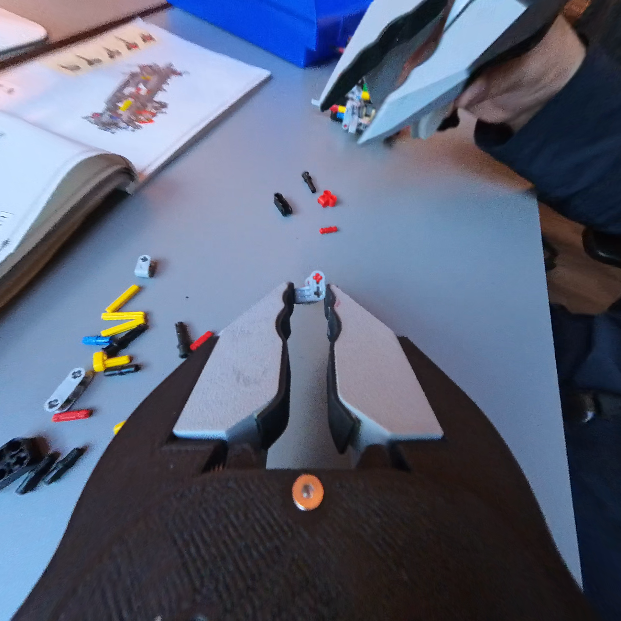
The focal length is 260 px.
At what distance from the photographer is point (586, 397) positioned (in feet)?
0.623

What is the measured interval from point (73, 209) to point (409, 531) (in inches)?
9.82

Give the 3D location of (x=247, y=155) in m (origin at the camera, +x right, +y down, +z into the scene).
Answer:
(-0.063, -0.157, 0.264)

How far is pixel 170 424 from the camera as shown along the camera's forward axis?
0.066 m

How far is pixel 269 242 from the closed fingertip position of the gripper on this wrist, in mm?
83

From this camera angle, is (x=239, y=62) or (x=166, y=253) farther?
(x=239, y=62)

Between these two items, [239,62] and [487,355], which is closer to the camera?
[487,355]

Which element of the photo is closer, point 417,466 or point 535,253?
point 417,466

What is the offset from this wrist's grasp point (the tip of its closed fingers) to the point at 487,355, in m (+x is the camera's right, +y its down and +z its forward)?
(0.133, 0.049, 0.043)

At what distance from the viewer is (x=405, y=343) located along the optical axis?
0.092 m

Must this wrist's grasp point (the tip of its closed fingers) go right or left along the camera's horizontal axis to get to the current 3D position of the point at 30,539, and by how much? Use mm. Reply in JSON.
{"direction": "left", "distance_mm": 123}

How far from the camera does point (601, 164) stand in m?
0.239

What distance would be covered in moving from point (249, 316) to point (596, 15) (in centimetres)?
141.6

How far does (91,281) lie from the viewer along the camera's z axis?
176mm

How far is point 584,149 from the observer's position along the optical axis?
0.774 feet

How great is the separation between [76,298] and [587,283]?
188.3 cm

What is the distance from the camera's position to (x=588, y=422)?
0.602 ft

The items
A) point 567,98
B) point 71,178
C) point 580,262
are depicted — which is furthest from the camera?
point 580,262

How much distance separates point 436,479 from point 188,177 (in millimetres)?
276

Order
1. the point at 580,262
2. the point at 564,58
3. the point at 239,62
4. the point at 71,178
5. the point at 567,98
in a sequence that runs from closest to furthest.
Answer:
the point at 71,178 → the point at 564,58 → the point at 567,98 → the point at 239,62 → the point at 580,262

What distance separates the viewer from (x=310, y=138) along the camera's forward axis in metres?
0.295

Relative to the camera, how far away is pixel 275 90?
333mm

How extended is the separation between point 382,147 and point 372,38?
0.163 metres

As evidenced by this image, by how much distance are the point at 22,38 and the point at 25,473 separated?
465 mm

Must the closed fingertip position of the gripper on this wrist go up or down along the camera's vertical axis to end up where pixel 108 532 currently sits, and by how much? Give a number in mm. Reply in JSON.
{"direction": "down", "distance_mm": 56}

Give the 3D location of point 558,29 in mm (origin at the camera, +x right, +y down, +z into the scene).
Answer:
(171, -194, 180)

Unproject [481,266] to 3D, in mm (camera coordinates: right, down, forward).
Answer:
(156, -40, 238)
